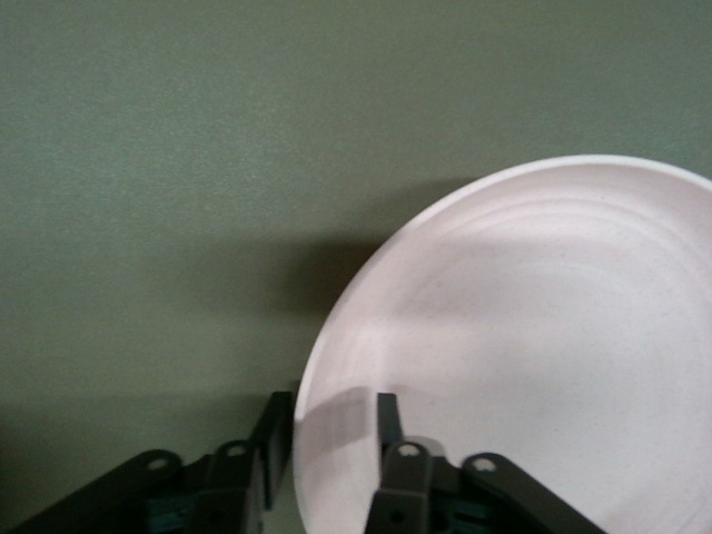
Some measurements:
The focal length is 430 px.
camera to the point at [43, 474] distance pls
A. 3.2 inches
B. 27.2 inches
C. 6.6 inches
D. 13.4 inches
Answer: C
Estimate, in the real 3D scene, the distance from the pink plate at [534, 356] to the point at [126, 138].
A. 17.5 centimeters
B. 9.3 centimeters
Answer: A
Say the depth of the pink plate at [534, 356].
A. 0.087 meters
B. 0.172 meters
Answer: B
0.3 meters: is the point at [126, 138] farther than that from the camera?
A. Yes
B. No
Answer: B
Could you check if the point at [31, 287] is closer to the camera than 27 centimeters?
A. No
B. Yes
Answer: B
